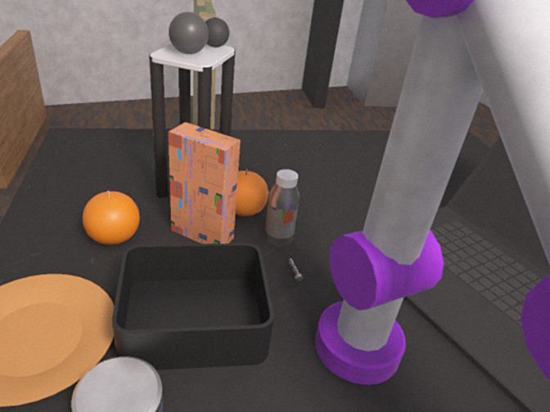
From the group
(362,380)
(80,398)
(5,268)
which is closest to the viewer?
(80,398)

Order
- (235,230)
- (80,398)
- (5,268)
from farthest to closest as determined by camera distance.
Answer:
(235,230)
(5,268)
(80,398)

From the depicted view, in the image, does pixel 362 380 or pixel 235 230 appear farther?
pixel 235 230

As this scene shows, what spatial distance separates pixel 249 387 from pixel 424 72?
360mm

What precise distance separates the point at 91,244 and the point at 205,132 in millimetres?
238

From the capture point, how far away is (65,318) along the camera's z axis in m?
0.532

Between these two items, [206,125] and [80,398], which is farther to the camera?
[206,125]

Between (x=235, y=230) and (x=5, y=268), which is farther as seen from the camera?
(x=235, y=230)

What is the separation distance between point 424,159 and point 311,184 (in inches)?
19.06

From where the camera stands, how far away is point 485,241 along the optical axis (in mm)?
740

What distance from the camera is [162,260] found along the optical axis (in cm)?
58.1

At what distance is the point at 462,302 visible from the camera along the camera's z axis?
0.620m

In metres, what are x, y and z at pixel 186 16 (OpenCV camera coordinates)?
(-0.122, -0.259, 0.613)

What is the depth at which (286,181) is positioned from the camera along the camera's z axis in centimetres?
63.7

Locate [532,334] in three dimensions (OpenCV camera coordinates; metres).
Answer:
(0.148, 0.074, 0.270)

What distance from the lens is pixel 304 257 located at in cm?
67.8

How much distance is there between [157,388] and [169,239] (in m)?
0.275

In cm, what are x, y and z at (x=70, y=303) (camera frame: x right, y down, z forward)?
(-25.4, 12.1, 54.9)

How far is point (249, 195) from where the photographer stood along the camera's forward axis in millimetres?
703

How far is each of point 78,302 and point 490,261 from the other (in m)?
0.585

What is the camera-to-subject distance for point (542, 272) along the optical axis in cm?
69.2

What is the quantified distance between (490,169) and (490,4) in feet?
1.809

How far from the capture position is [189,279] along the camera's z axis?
60.8 cm
